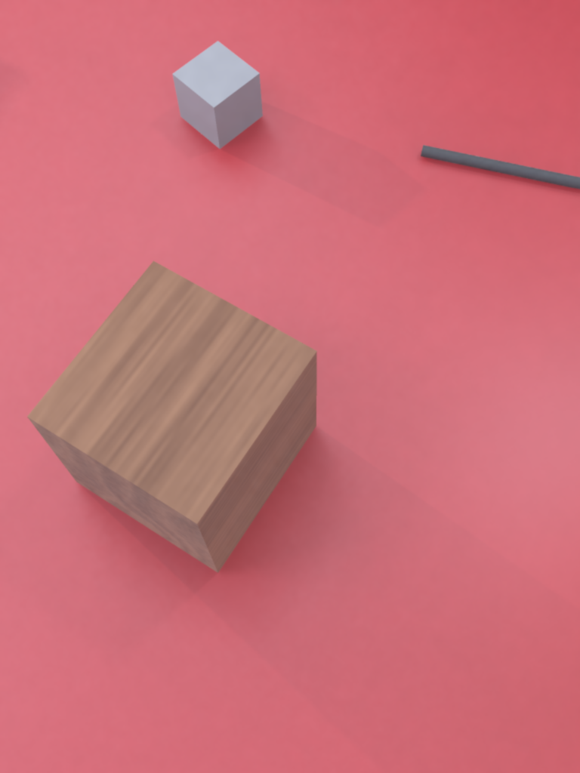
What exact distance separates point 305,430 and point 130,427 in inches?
2.71

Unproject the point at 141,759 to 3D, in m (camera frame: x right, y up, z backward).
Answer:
(-0.044, -0.110, -0.263)

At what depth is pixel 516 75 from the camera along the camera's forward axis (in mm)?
368

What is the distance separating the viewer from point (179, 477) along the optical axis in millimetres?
239

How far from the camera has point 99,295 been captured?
32.9 cm

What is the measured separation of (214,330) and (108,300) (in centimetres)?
8.5

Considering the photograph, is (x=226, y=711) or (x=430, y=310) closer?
(x=226, y=711)

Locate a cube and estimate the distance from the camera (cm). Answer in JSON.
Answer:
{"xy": [218, 94], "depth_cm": 33.7}

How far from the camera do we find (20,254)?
1.107 ft

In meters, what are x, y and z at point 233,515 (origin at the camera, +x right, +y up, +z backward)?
(-0.017, -0.038, -0.265)

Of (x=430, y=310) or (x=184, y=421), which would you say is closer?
(x=184, y=421)

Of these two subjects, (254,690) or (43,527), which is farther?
(43,527)

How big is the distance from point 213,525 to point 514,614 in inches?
3.97

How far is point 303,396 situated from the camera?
0.27m

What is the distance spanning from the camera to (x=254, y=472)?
0.26 meters

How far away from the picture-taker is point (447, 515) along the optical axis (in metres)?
0.29

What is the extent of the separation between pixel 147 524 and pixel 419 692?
0.10m

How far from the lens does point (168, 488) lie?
0.780 ft
